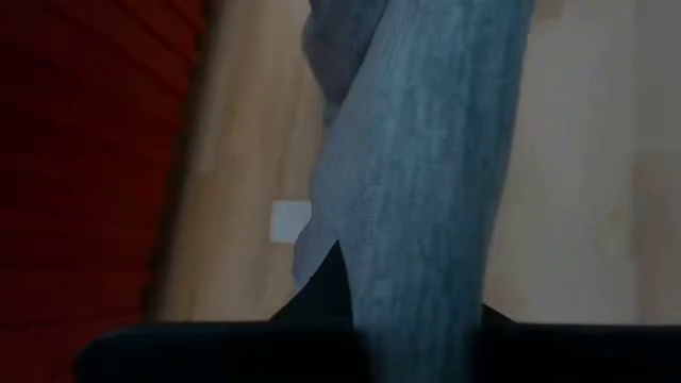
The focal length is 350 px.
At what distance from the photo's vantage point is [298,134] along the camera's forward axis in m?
0.308

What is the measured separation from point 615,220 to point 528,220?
5.2cm

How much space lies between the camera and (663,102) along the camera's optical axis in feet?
0.759

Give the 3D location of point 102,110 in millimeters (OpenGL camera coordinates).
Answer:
(-162, 58, -230)

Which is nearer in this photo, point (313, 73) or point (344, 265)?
point (344, 265)

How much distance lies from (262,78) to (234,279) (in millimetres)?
190

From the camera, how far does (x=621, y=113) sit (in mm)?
237

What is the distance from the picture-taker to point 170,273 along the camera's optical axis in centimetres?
31.5

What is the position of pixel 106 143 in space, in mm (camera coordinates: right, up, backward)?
(-164, 36, -237)

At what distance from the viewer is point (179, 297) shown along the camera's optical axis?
307 mm

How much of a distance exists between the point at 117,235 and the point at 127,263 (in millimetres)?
26

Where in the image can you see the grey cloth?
(427, 160)

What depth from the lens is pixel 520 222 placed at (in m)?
0.240

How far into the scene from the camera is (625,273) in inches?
8.52

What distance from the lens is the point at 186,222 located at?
322mm

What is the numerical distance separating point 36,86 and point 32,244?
90 mm

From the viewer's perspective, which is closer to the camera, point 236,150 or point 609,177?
point 609,177

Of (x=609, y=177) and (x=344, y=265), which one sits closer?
(x=344, y=265)
